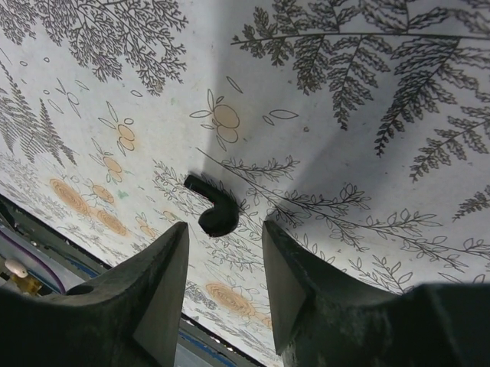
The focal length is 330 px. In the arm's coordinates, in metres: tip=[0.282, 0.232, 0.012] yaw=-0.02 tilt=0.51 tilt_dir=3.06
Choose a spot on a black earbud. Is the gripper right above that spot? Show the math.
Black earbud: at (218, 219)
Going straight down, the gripper lands at: (225, 227)
Error right in the picture ≈ -0.003 m
Error up in the picture ≈ 0.004 m
Picture right, in the arm's axes = (cos(yaw), sin(yaw)) = (cos(-0.02), sin(-0.02)) = (1.000, -0.020)
Picture up, in the arm's axes = (-sin(yaw), cos(yaw)) = (0.020, 1.000)
Move = error right × picture right + error up × picture up = -0.003 × (1.000, -0.020) + 0.004 × (0.020, 1.000) = (-0.003, 0.004) m
Goal = tip + move = (0.282, 0.232) + (-0.003, 0.004) = (0.279, 0.236) m
Length of the move = √((-0.003)² + 0.004²) = 0.005 m
Lined up (within 0.02 m)? 0.005 < 0.02, so yes
